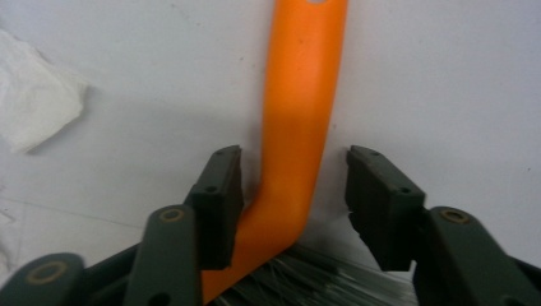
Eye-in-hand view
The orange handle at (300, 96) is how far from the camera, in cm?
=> approx. 7.9 centimetres
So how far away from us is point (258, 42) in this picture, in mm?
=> approx. 102 millimetres
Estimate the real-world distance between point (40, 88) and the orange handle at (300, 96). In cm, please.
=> approx. 9.7 centimetres
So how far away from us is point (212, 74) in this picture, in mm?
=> approx. 103 millimetres
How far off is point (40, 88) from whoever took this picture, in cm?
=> approx. 10.2 centimetres
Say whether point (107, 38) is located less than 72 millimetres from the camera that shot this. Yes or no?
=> no
